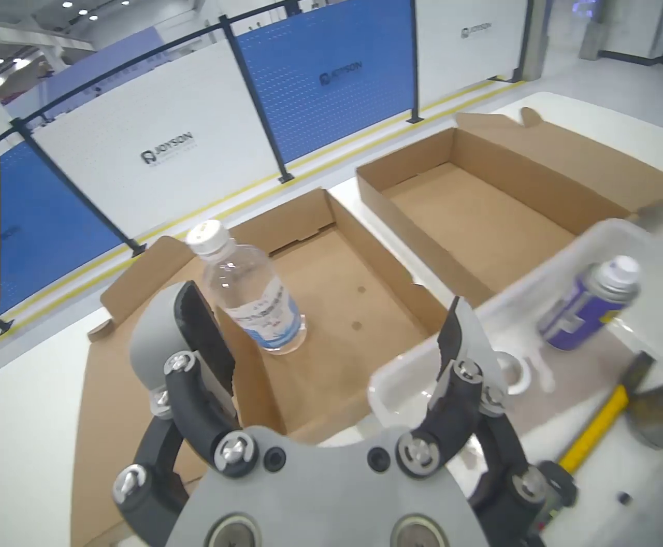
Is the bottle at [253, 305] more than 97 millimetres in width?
no
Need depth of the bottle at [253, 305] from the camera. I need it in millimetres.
233 millimetres
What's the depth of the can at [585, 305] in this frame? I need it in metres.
0.196 metres
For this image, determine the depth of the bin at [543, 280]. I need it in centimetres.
21.0 centimetres
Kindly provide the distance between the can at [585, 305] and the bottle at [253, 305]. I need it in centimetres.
29.1 centimetres
